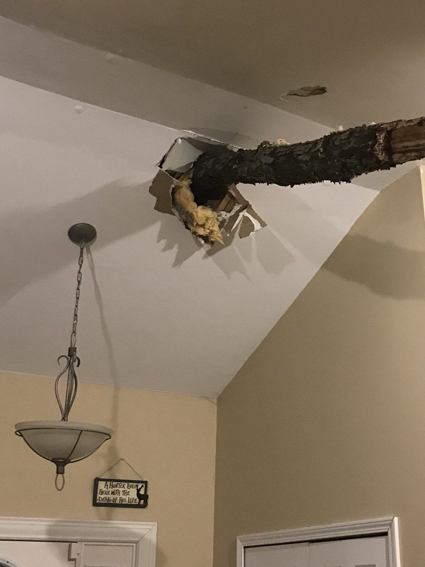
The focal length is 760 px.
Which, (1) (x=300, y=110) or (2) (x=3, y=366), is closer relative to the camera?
(1) (x=300, y=110)

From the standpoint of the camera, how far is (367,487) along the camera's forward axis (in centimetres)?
326

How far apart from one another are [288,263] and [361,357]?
0.64m

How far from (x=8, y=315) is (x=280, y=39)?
2.04 metres

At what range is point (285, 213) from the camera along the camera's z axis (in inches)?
138

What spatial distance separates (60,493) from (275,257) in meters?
1.65

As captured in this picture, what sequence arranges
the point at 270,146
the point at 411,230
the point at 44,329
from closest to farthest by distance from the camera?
the point at 270,146
the point at 411,230
the point at 44,329

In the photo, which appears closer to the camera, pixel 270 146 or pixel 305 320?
pixel 270 146

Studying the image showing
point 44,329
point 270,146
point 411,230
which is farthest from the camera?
point 44,329

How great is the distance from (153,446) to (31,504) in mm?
733

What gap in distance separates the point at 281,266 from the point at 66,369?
3.77 ft

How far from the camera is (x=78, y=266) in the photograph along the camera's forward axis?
11.8ft

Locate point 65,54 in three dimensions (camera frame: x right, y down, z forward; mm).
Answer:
(-486, -761, 2556)

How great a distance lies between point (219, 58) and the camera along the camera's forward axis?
2468mm

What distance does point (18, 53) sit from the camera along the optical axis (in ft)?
8.45

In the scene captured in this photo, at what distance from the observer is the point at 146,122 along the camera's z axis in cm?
298

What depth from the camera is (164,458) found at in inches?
171

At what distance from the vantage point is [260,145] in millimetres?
2851

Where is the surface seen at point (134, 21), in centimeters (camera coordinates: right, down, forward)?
(-23, -79, 231)

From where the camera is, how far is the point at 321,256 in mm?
3796

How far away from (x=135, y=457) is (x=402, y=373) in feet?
5.70

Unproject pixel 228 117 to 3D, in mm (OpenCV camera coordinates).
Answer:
(62, -624, 2859)

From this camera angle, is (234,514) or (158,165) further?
(234,514)
